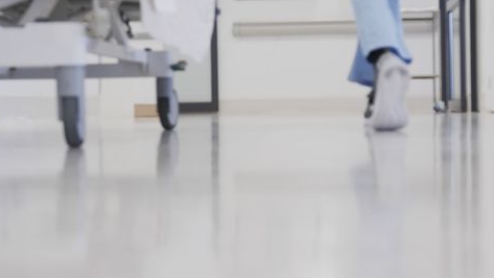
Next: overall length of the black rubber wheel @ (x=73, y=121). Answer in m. 0.14
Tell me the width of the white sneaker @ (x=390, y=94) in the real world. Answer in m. 0.10
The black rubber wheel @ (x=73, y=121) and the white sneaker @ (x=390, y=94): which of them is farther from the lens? white sneaker
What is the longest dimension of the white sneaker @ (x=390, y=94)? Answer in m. 0.24
